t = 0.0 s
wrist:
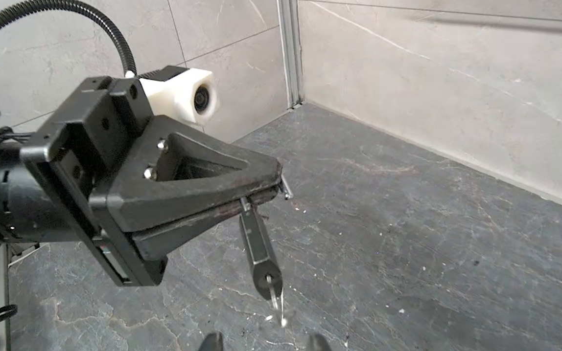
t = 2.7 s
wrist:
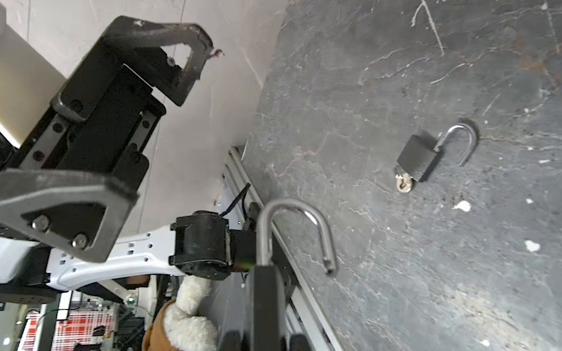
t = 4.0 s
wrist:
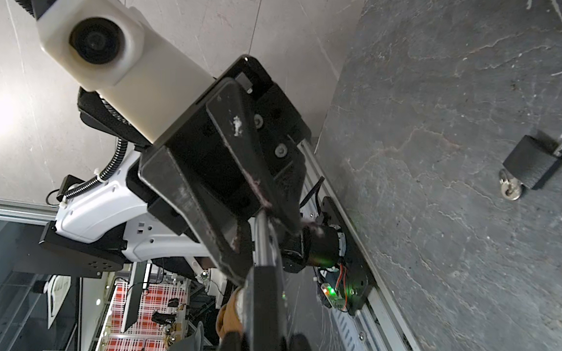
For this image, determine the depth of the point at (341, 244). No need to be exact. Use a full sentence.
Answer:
The camera is separated from the point at (341, 244) by 20 inches.
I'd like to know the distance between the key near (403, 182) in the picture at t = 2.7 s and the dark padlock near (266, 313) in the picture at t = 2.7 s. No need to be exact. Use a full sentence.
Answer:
The estimated distance from the dark padlock near (266, 313) in the picture at t = 2.7 s to the key near (403, 182) in the picture at t = 2.7 s is 10 inches.
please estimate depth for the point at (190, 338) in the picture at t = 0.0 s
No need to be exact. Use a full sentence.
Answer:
The distance from the camera to the point at (190, 338) in the picture at t = 0.0 s is 16 inches.
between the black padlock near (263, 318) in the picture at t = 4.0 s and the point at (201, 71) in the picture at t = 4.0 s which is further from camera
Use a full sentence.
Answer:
Measured from the camera, the farther of the black padlock near (263, 318) in the picture at t = 4.0 s and the point at (201, 71) in the picture at t = 4.0 s is the point at (201, 71) in the picture at t = 4.0 s.
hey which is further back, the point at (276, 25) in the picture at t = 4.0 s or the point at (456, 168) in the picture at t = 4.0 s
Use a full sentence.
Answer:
Of the point at (276, 25) in the picture at t = 4.0 s and the point at (456, 168) in the picture at t = 4.0 s, the one with the larger depth is the point at (276, 25) in the picture at t = 4.0 s.
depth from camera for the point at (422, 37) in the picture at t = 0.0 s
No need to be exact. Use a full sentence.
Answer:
In camera coordinates, the point at (422, 37) in the picture at t = 0.0 s has a depth of 23 inches.
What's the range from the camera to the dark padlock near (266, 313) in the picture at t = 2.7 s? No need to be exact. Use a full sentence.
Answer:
From where the picture was taken, the dark padlock near (266, 313) in the picture at t = 2.7 s is about 3 inches away.
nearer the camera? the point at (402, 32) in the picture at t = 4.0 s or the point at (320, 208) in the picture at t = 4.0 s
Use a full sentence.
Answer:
Of the point at (320, 208) in the picture at t = 4.0 s and the point at (402, 32) in the picture at t = 4.0 s, the one nearer the lens is the point at (402, 32) in the picture at t = 4.0 s.
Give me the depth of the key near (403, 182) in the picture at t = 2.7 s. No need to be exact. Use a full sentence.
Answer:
Looking through the camera, the key near (403, 182) in the picture at t = 2.7 s is about 12 inches away.
